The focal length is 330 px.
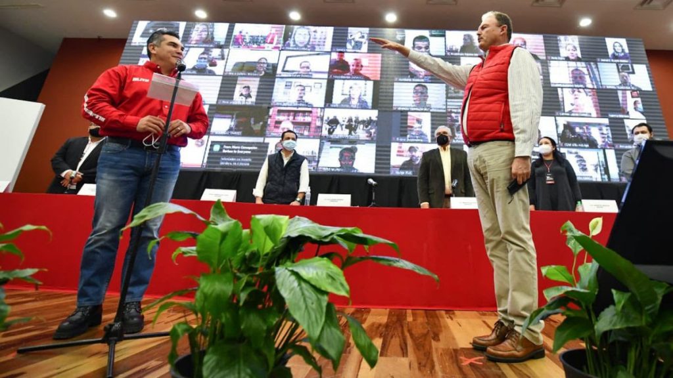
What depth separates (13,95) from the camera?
237 inches

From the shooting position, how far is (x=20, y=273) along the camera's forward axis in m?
0.58

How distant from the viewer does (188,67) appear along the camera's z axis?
176 inches

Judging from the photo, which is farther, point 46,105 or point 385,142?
point 46,105

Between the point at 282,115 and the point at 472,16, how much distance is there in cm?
332

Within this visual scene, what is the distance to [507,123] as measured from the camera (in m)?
1.42

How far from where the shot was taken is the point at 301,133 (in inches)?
168

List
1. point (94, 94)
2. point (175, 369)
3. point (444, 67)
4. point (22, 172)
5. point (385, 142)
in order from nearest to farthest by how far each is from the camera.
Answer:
point (175, 369), point (94, 94), point (444, 67), point (385, 142), point (22, 172)

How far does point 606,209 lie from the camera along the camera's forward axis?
2428 millimetres

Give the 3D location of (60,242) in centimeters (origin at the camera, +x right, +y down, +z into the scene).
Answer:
(-192, 37, 232)

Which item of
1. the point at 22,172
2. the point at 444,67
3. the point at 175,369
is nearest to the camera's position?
the point at 175,369

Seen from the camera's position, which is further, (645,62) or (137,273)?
(645,62)

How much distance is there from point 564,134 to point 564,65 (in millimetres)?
1023

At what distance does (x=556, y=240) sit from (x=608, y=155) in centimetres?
276

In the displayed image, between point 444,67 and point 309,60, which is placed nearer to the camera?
point 444,67

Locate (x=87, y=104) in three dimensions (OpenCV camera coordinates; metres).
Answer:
(-1.07, -0.36, 1.42)

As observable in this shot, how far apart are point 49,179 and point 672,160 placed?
7.15 m

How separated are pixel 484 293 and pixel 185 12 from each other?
19.1 ft

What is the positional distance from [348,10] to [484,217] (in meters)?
4.70

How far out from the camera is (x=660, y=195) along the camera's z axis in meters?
0.62

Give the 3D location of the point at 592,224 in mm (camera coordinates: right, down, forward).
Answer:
(686, 96, 893)

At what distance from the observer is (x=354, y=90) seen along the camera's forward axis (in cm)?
445

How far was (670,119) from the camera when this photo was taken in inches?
199
